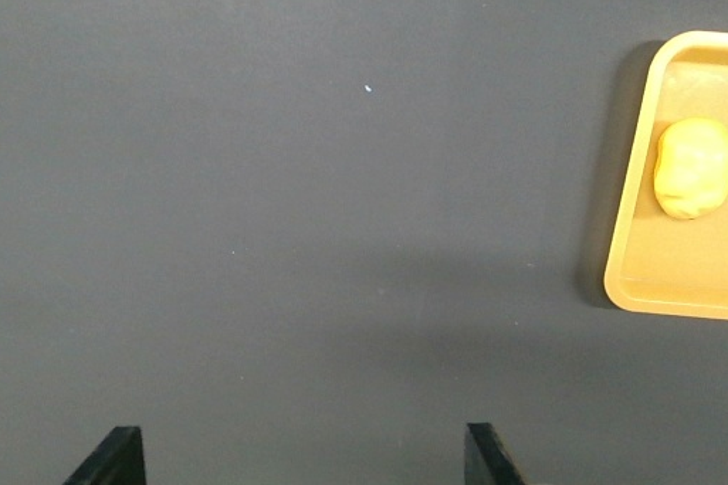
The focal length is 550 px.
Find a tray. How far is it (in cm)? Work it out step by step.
Position in the image: (720, 264)
Opposite edges: (696, 315), (719, 32)
Size in the image = sqrt((719 - 696)^2 + (315 - 32)^2) = 284 px
Physical size ≈ 26.4 cm
Distance from the camera = focal length * physical size / size in the image = 550 * 26.4 / 284 = 51.1 cm
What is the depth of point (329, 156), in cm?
54.0
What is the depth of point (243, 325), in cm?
59.2
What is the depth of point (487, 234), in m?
0.554
